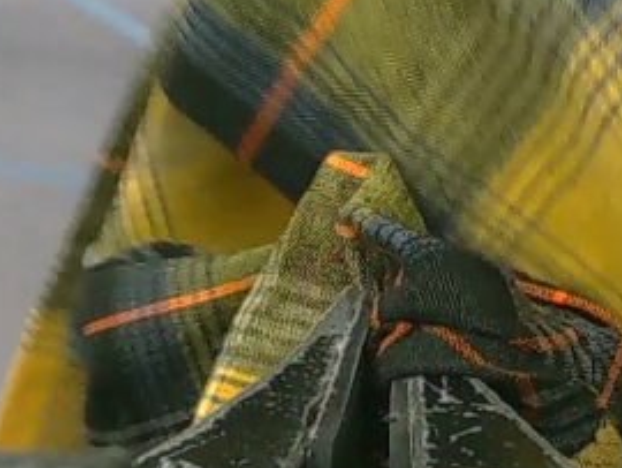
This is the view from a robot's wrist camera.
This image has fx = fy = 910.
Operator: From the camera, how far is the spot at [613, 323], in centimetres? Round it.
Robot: About 13 centimetres from the camera.
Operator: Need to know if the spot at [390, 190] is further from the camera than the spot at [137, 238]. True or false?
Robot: false
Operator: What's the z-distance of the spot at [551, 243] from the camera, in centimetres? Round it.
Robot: Around 14 centimetres.
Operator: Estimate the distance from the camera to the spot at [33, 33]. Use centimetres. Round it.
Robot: I'd say 66 centimetres.
